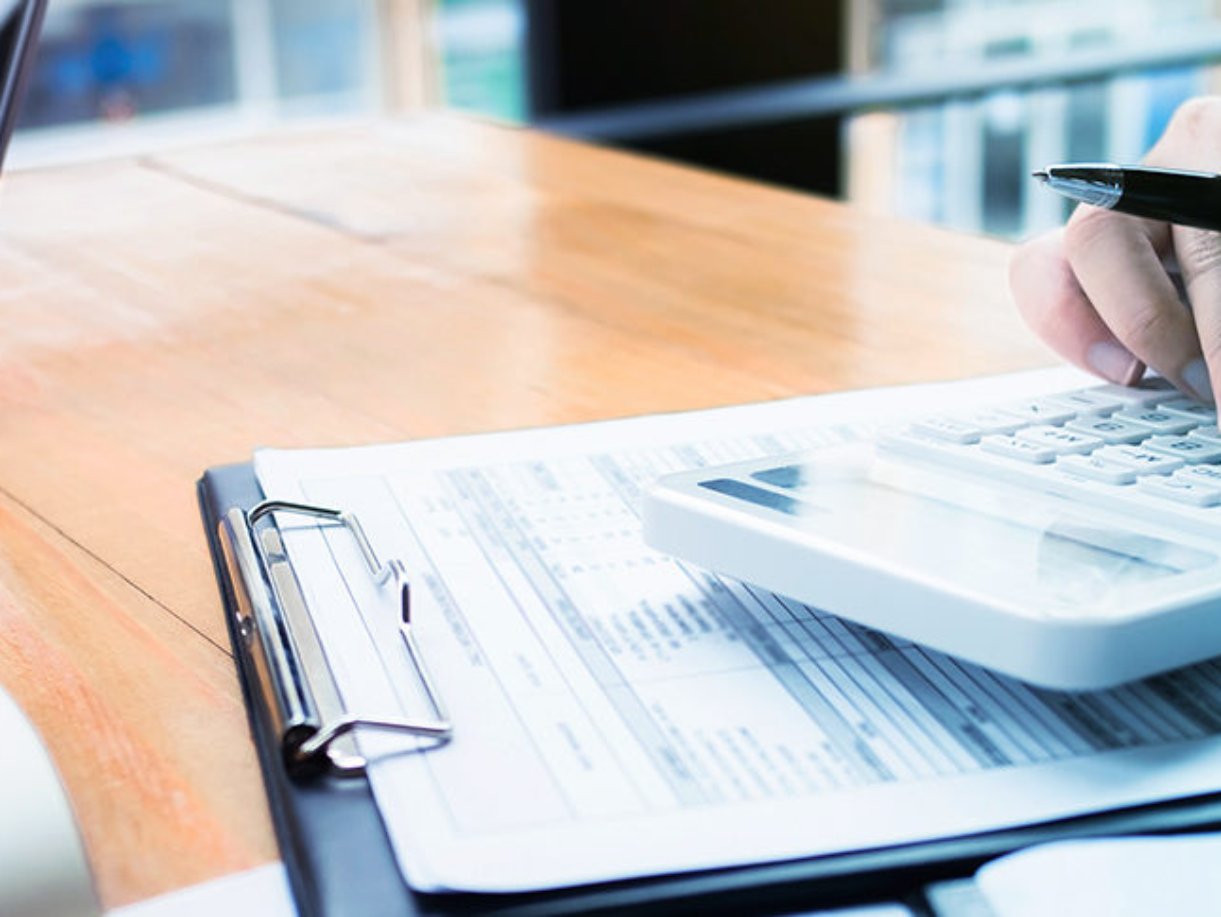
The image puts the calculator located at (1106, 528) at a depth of 45.3 centimetres.
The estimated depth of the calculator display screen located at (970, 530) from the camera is 44.8 centimetres.
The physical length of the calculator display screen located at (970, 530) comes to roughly 10.6 centimetres.
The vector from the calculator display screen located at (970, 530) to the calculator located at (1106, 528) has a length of 3.0 centimetres.
